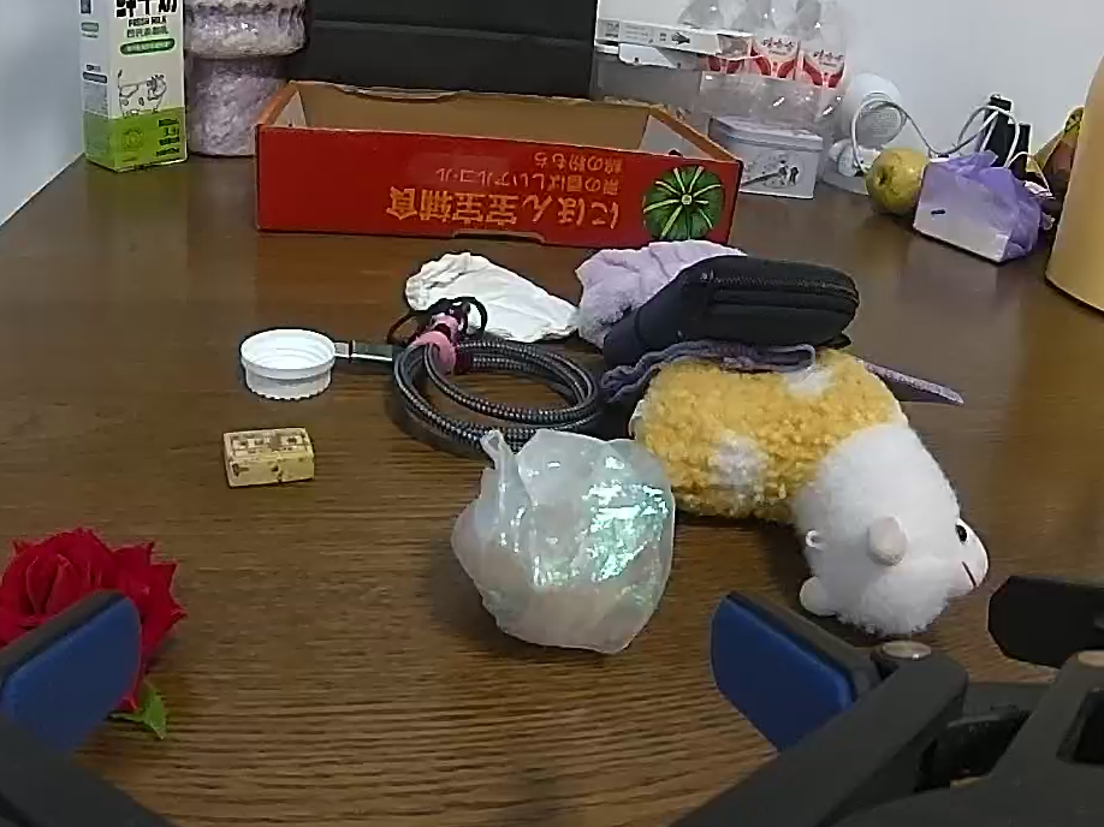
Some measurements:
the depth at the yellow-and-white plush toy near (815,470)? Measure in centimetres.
about 27.9 centimetres
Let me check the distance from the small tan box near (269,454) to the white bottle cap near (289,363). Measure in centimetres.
about 6.5 centimetres
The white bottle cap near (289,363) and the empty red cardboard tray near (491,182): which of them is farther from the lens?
the empty red cardboard tray
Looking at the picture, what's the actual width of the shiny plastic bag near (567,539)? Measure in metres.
about 0.059 metres
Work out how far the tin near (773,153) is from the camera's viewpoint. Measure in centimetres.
about 79.4 centimetres
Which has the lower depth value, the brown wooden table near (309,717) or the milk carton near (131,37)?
the brown wooden table
